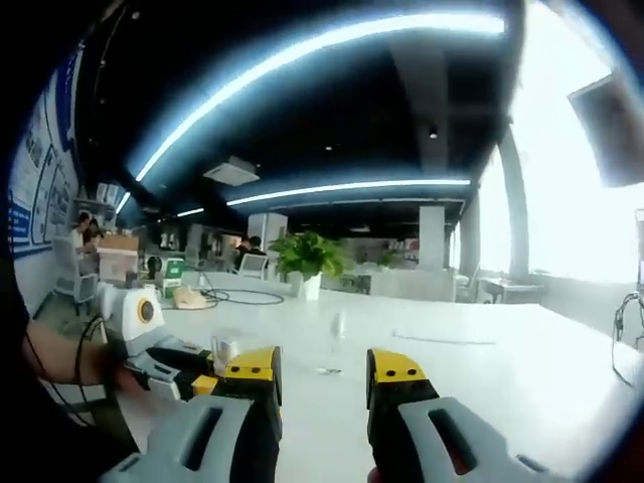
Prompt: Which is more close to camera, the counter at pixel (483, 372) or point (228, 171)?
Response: counter at pixel (483, 372)

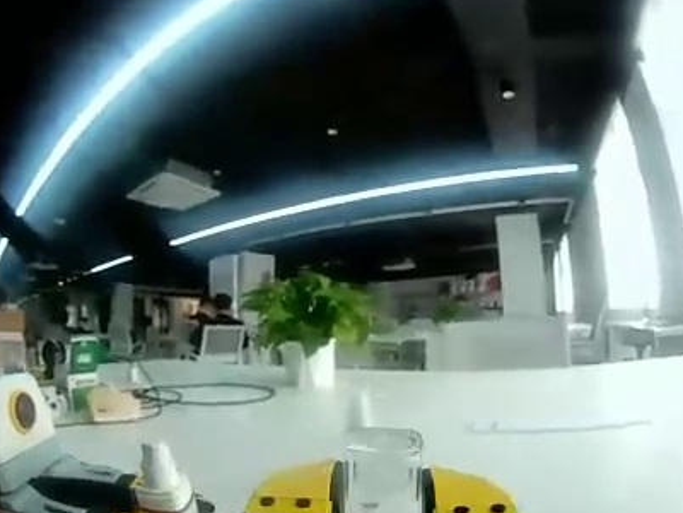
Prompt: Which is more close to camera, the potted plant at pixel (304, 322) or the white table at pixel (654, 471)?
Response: white table

